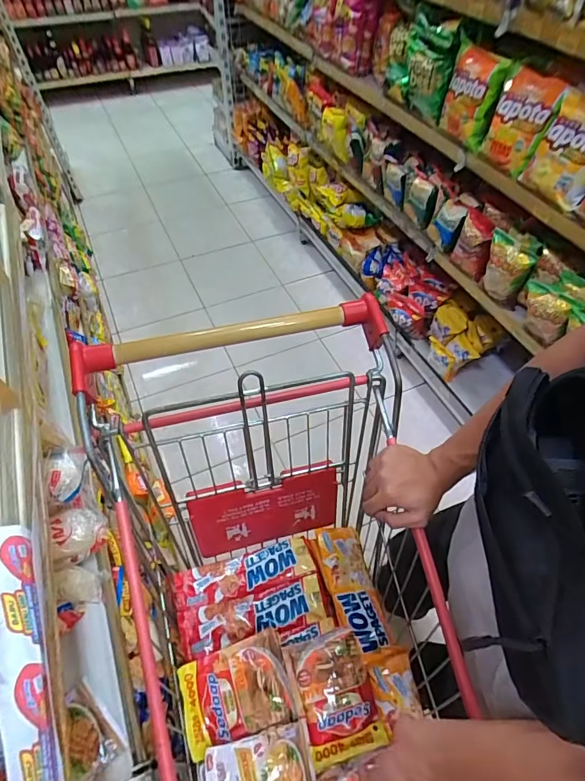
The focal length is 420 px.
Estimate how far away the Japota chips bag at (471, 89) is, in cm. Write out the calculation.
Opposite edges: (489, 51), (455, 139)
Real span ≈ 25.1 cm
Span in pixels = sqrt((489 - 455)^2 + (139 - 51)^2) = 94 px
Depth = focal length * real span / span in pixels = 420 * 25.1 / 94 = 112.1 cm
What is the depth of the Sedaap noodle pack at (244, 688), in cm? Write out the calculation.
Opposite edges: (183, 720), (288, 675)
Real span ≈ 15.6 cm
Span in pixels = sqrt((288 - 183)^2 + (720 - 675)^2) = 114 px
Depth = focal length * real span / span in pixels = 420 * 15.6 / 114 = 57.5 cm
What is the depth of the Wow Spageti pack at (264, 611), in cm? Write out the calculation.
Opposite edges: (181, 646), (328, 604)
Real span ≈ 26.2 cm
Span in pixels = sqrt((328 - 181)^2 + (646 - 604)^2) = 153 px
Depth = focal length * real span / span in pixels = 420 * 26.2 / 153 = 71.9 cm
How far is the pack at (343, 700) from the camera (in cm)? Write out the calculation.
Opposite edges: (313, 638), (353, 757)
Real span ≈ 17.6 cm
Span in pixels = sqrt((353 - 313)^2 + (757 - 638)^2) = 126 px
Depth = focal length * real span / span in pixels = 420 * 17.6 / 126 = 58.7 cm
